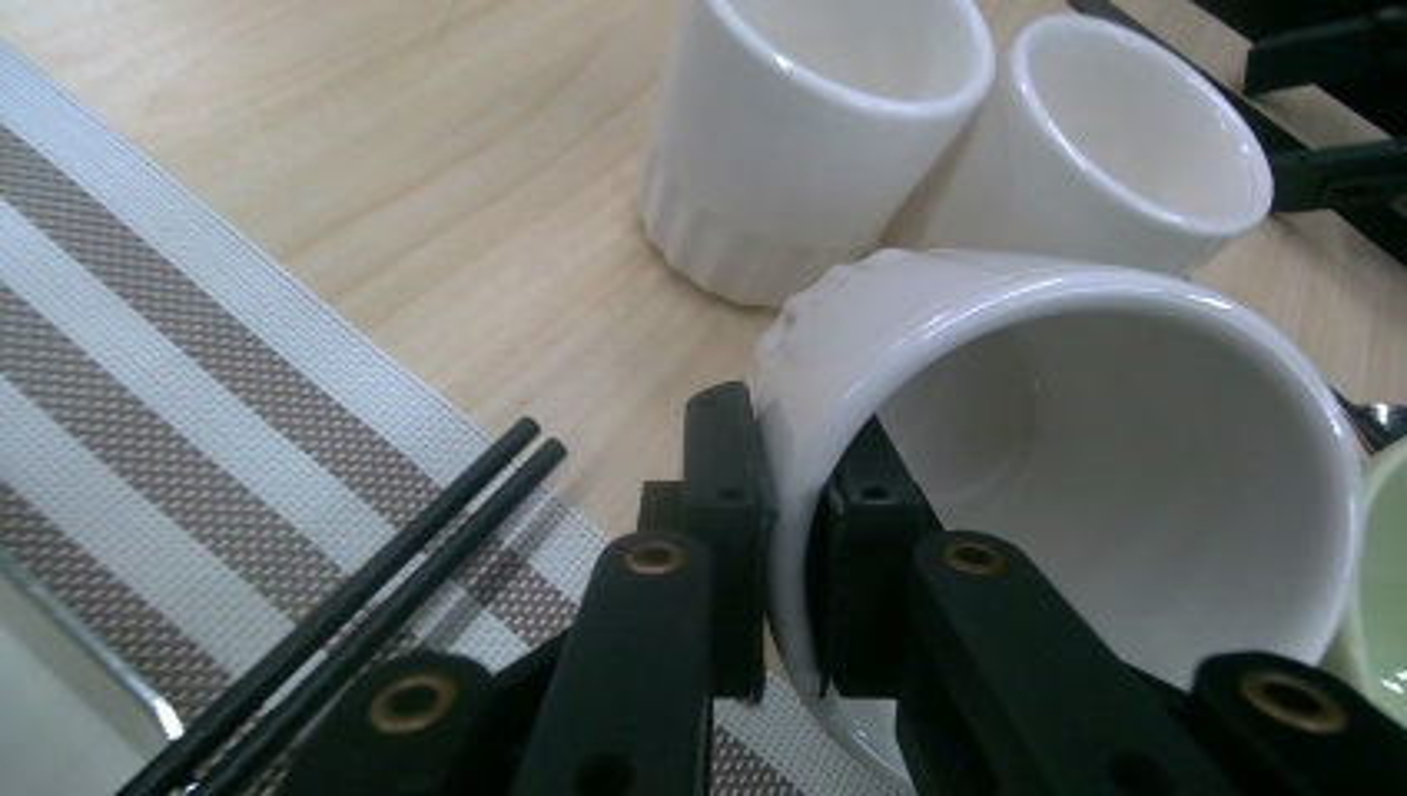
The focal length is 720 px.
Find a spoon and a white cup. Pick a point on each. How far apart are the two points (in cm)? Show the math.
Spoon: at (1378, 419), depth ≈ 23.5 cm
White cup: at (827, 91), depth ≈ 12.4 cm
Difference in the image plane ≈ 20.9 cm
Depth difference = 23.5 - 12.4 = 11.1 cm
Distance = √(difference in the image plane² + depth difference²) = √(20.9² + 11.1²) = 23.7 cm
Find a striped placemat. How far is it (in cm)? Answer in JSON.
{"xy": [227, 446], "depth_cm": 13.5}
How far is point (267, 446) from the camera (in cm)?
13.6
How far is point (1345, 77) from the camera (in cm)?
30.9
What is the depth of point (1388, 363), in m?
0.26
